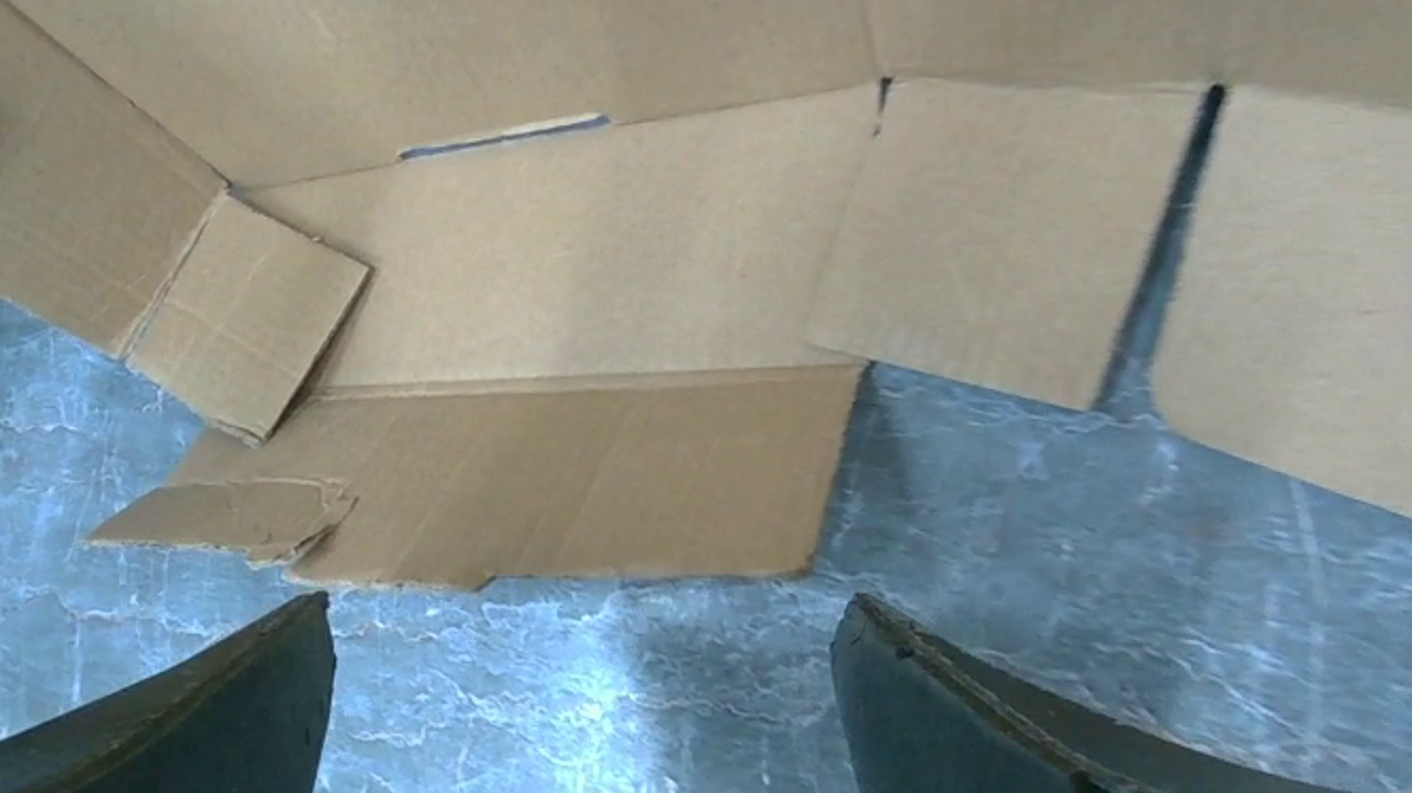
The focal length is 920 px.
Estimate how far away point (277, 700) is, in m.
0.122
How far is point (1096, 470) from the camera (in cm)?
16.7
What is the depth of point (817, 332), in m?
0.191
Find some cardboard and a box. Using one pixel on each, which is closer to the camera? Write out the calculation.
Cardboard: pixel (1325, 373), depth ≈ 15.4 cm
Box: pixel (666, 217), depth ≈ 20.8 cm
Compare the depths: 15.4 < 20.8
Closer to the camera: cardboard
